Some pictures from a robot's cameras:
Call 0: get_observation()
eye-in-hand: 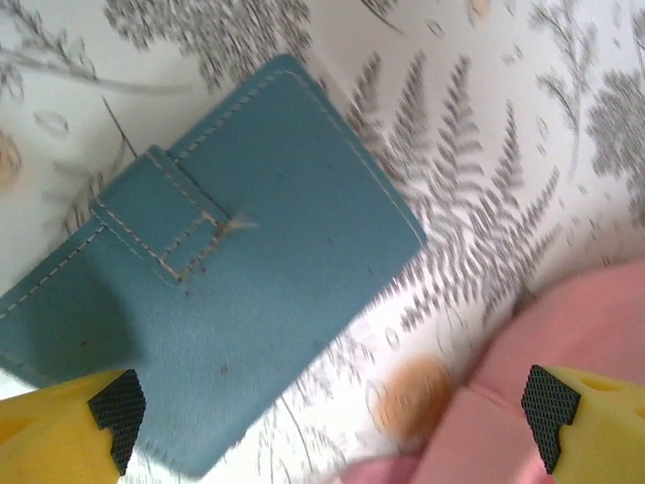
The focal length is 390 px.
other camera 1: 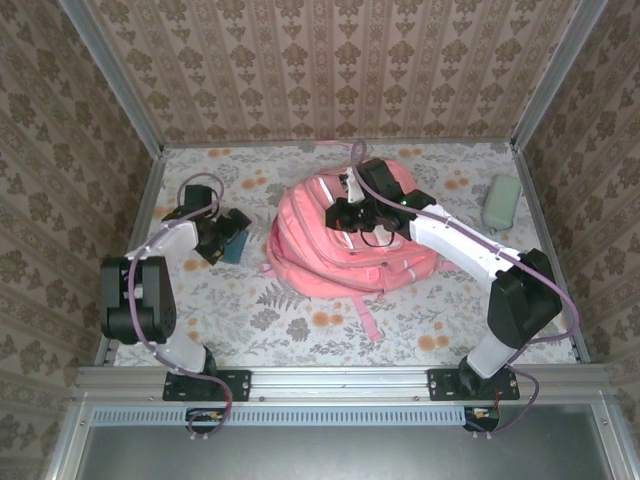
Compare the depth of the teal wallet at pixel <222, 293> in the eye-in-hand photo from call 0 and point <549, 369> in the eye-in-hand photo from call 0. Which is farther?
The teal wallet at pixel <222, 293> in the eye-in-hand photo from call 0

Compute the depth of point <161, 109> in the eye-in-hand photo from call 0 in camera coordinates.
~4.2 inches

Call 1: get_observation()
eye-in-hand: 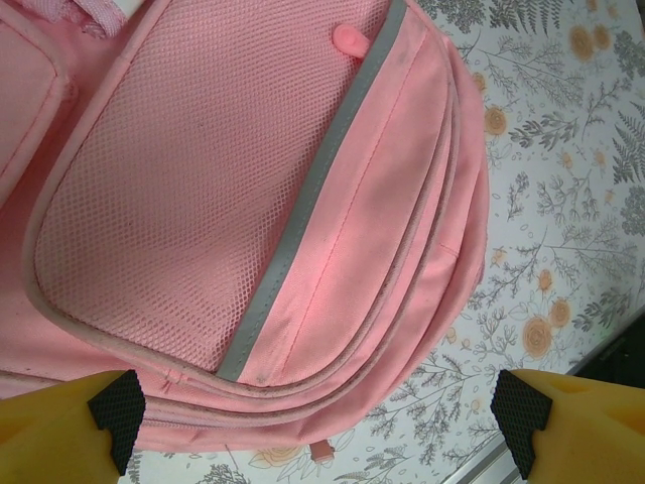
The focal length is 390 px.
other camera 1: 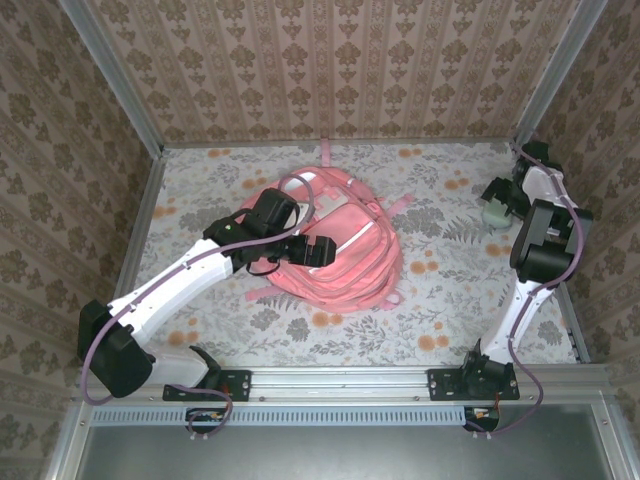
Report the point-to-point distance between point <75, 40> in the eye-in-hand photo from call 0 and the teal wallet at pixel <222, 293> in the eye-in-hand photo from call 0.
~2.9 inches

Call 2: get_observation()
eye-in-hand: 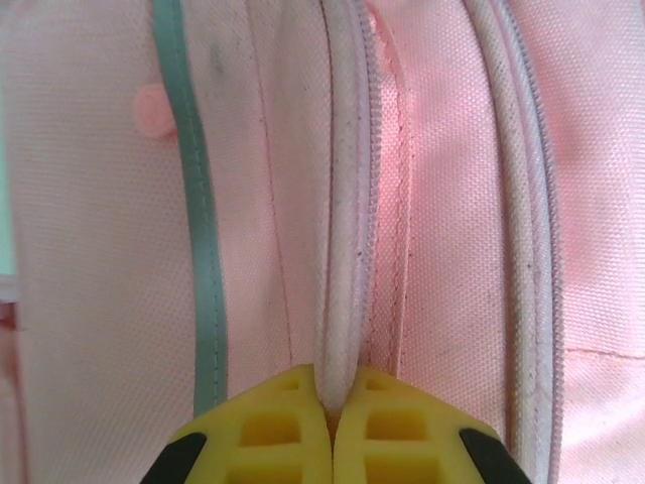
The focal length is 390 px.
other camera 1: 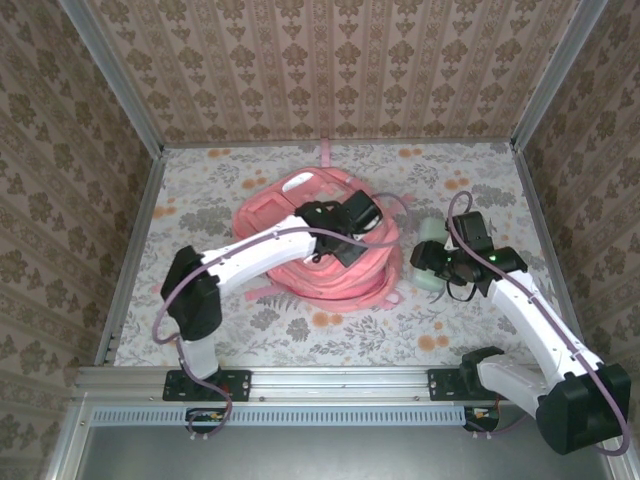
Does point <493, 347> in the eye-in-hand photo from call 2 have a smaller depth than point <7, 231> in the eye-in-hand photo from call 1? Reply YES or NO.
YES

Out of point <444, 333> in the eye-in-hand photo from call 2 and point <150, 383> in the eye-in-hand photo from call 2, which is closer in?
Point <444, 333> in the eye-in-hand photo from call 2

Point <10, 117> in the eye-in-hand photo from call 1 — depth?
~5.5 inches

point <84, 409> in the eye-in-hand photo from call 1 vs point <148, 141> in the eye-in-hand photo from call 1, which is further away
Point <148, 141> in the eye-in-hand photo from call 1

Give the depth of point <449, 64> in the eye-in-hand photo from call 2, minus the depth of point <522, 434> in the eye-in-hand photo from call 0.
-1.6 inches

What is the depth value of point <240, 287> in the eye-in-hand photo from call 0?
~4.5 inches

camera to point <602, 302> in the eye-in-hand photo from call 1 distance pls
~16.5 inches

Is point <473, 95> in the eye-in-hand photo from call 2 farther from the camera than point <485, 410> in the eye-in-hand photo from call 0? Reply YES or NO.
NO

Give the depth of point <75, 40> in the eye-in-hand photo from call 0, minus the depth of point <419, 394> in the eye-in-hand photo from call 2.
0.8 inches

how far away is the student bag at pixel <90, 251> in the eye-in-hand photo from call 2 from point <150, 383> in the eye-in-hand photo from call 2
~1.8 inches

